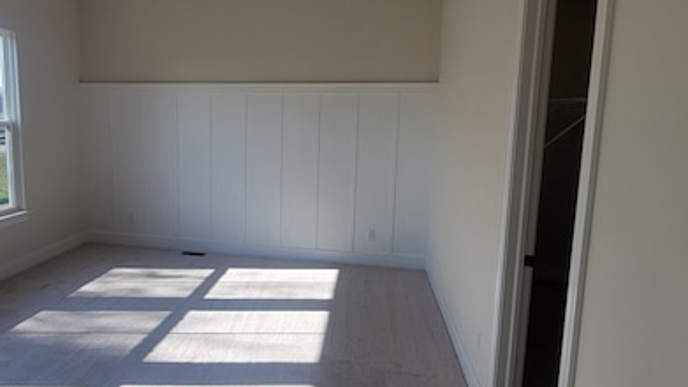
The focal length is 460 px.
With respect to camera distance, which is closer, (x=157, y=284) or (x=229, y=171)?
(x=157, y=284)

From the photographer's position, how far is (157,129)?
14.6 ft

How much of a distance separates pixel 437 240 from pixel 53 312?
116 inches

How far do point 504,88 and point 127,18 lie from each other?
3.79 metres

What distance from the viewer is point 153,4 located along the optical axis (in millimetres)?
4273

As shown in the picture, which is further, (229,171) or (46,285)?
(229,171)

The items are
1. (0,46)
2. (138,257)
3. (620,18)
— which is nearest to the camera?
(620,18)

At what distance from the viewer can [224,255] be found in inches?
180

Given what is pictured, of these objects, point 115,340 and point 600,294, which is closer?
point 600,294

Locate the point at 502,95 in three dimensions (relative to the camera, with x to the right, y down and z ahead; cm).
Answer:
(69, -45, 224)

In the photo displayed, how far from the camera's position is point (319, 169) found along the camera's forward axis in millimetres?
4426

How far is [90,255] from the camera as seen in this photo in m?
4.24

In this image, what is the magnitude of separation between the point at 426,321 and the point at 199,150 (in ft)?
8.61

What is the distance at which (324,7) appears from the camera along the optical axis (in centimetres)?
421

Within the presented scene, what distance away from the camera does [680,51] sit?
1.00 m

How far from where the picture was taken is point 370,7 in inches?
165

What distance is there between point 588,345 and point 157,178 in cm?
414

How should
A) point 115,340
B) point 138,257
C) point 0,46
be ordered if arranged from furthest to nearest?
point 138,257 > point 0,46 > point 115,340

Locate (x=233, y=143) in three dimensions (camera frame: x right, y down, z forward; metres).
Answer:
(-1.11, -0.50, 4.44)

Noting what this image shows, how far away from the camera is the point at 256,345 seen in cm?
287

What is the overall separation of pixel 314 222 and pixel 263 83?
1.42 metres

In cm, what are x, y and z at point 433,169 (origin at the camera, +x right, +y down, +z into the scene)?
(74, -22, 427)

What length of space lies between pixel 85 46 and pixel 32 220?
6.08ft
